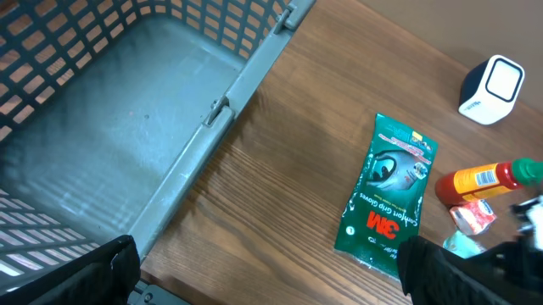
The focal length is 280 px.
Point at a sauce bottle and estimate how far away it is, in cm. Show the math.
Position in the image: (479, 182)
Endpoints: (485, 165), (494, 196)
Size in the image = √((494 - 485)² + (196 - 165)²) = 32 px
Actual size ≈ 5.1 cm
Depth = focal length · actual size / size in the image = 280 · 5.1 / 32 = 44.6 cm
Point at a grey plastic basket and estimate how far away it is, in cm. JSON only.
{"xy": [132, 74], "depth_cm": 45.0}
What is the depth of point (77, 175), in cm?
38.1
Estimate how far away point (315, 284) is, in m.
0.422
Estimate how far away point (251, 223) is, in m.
0.430
